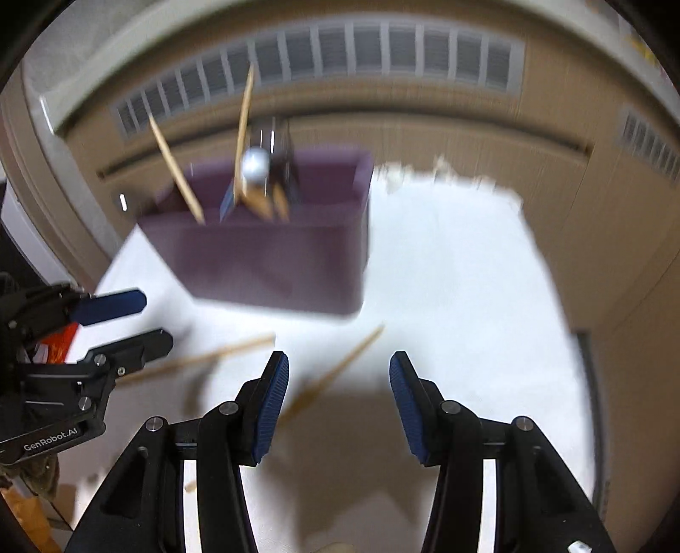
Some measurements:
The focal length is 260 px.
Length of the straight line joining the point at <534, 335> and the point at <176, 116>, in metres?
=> 0.506 m
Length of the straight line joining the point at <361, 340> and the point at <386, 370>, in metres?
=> 0.031 m
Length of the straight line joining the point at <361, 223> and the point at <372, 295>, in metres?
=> 0.091 m
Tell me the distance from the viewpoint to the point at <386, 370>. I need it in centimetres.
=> 17.9 cm
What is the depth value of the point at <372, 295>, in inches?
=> 8.7 in
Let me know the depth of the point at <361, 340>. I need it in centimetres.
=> 19.6 cm
